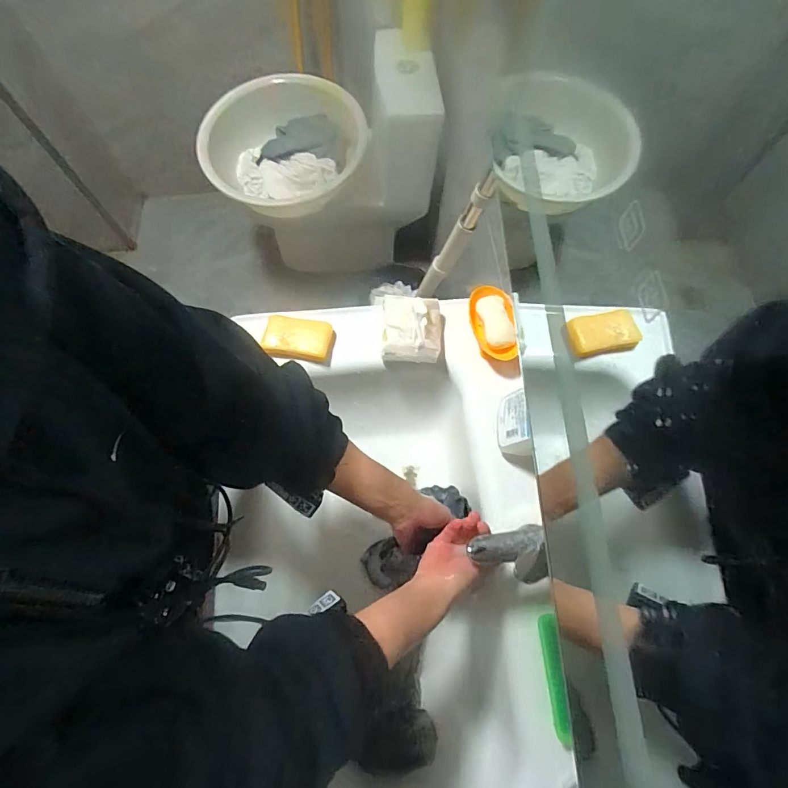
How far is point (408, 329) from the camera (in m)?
0.64
